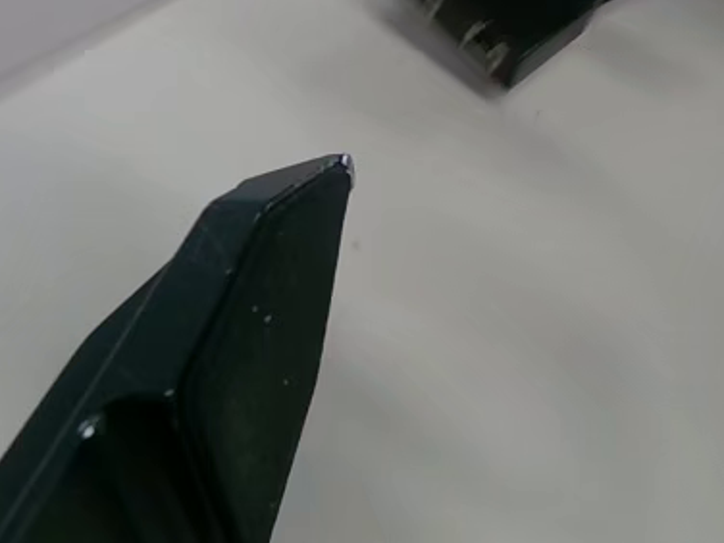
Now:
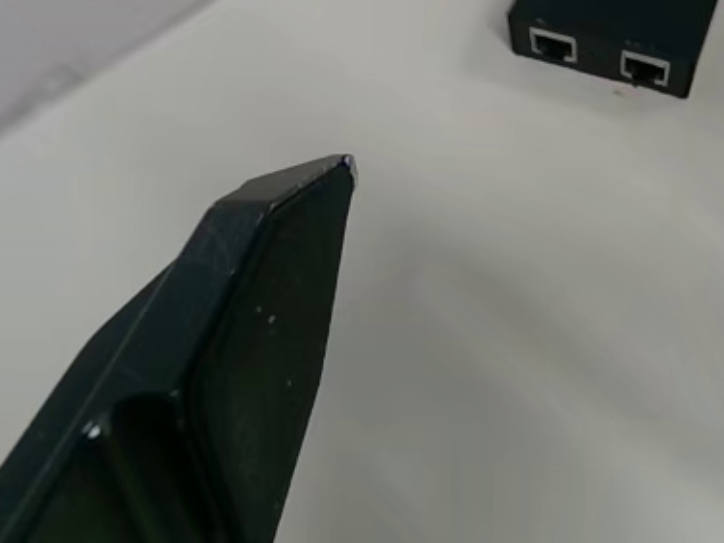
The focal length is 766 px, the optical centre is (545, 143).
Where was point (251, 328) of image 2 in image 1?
on the gripper
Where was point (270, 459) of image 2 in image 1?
on the gripper
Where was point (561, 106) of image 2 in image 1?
hidden
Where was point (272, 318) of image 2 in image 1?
on the gripper
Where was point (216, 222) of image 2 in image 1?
on the gripper
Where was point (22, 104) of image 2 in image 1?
out of view
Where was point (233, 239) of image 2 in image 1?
on the gripper
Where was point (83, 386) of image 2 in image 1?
on the gripper
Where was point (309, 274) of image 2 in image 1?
on the gripper
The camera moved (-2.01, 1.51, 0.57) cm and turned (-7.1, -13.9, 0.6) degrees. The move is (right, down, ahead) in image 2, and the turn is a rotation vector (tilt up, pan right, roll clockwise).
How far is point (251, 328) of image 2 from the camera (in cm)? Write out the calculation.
In image 1: it moves with the camera, so can't triangulate
Depth by eye ≈ 6.8 cm
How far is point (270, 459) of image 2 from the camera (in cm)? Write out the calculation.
In image 1: it moves with the camera, so can't triangulate
Depth by eye ≈ 7.2 cm
